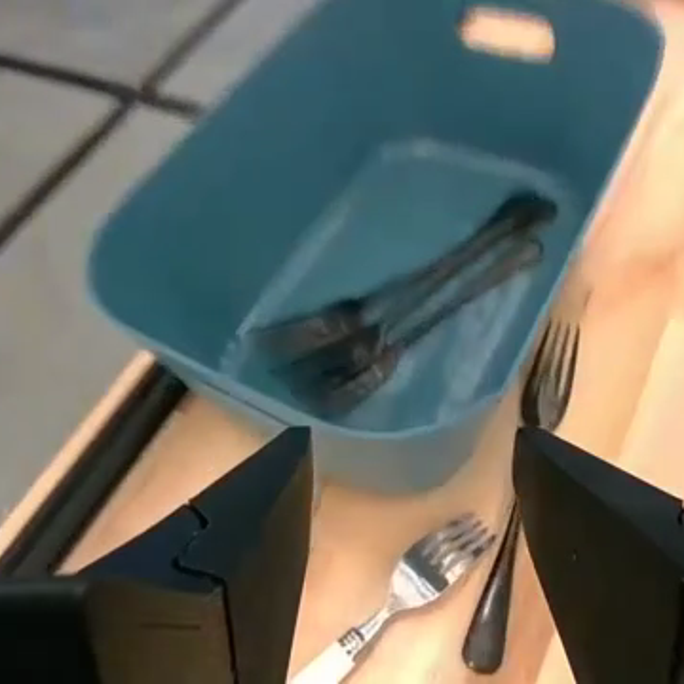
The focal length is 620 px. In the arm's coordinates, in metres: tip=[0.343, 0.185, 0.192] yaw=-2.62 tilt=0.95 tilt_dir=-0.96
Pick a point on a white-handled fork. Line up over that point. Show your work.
White-handled fork: pixel (390, 607)
Where the gripper would land: (437, 637)
Offset right in the picture ≈ -0.020 m
Offset up in the picture ≈ 0.013 m
Picture right, in the arm's axes = (cos(yaw), sin(yaw)) = (cos(-2.62), sin(-2.62)) = (-0.867, -0.498)
Picture up, in the arm's axes = (-sin(yaw), cos(yaw)) = (0.498, -0.867)
Move = offset right × picture right + offset up × picture up = -0.020 × (-0.867, -0.498) + 0.013 × (0.498, -0.867) = (0.024, -0.001) m
New position = tip + move = (0.343, 0.185) + (0.024, -0.001) = (0.367, 0.184) m
Distance to move = √(0.024² + (-0.001)²) = 0.024 m
Lined up before moving (within 0.02 m)? 0.024 ≥ 0.02, so no
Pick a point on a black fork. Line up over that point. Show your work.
Black fork: pixel (548, 394)
Where the gripper would land: (437, 637)
Offset right in the picture ≈ 0.065 m
Offset up in the picture ≈ 0.114 m
Picture right, in the arm's axes = (cos(yaw), sin(yaw)) = (cos(-2.62), sin(-2.62)) = (-0.867, -0.498)
Picture up, in the arm's axes = (-sin(yaw), cos(yaw)) = (0.498, -0.867)
Move = offset right × picture right + offset up × picture up = 0.065 × (-0.867, -0.498) + 0.114 × (0.498, -0.867) = (0.000, -0.131) m
New position = tip + move = (0.343, 0.185) + (0.000, -0.131) = (0.343, 0.054) m
Distance to move = √(0.000² + (-0.131)²) = 0.131 m
Lined up before moving (within 0.02 m)? 0.131 ≥ 0.02, so no
